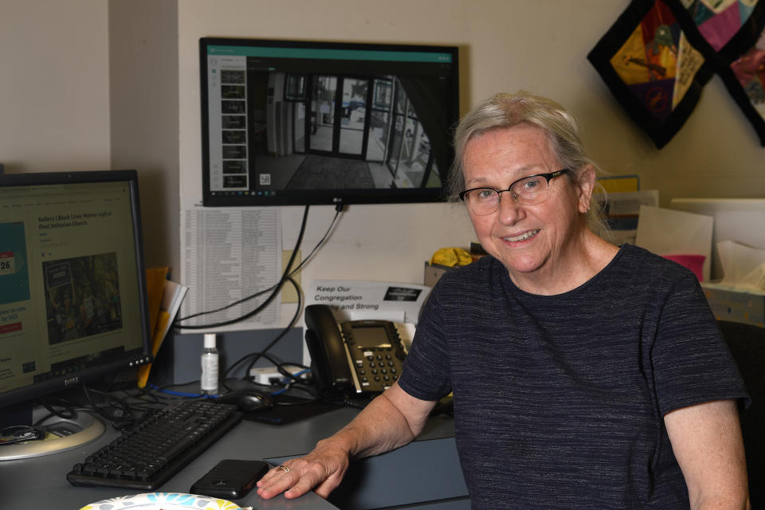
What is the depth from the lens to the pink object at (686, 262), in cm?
231.1
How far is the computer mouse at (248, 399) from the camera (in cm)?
169.2
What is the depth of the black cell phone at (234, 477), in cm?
125.6
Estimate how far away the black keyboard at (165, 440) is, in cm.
137.0
